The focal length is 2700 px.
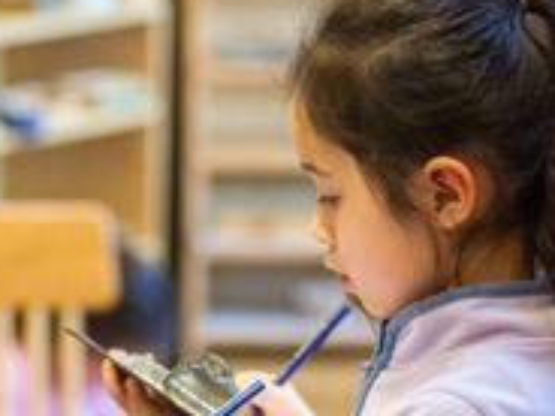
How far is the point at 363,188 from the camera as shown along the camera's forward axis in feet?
6.81

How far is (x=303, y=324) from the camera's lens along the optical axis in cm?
794

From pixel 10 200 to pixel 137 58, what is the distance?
0.61m

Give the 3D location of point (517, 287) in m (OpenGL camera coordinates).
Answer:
(0.18, -0.06, -2.07)

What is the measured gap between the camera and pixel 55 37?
24.8 feet

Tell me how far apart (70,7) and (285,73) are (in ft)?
16.7

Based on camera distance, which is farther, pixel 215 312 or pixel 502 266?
pixel 215 312

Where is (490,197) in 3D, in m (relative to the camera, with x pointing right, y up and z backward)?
(0.16, 0.01, -2.07)

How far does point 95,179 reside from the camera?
765 cm

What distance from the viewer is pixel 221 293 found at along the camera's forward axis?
8373 millimetres

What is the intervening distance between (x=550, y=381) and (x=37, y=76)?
5.67 metres

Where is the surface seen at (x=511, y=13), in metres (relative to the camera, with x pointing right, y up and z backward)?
(0.18, 0.15, -2.08)

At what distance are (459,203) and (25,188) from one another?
5463mm

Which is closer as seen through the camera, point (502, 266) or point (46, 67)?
point (502, 266)

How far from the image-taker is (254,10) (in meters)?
8.35

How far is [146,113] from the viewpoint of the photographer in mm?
7409

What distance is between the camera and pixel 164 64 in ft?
26.3

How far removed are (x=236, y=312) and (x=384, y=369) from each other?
20.5 ft

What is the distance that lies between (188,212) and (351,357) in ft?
2.32

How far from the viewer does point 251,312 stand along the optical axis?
8363 millimetres
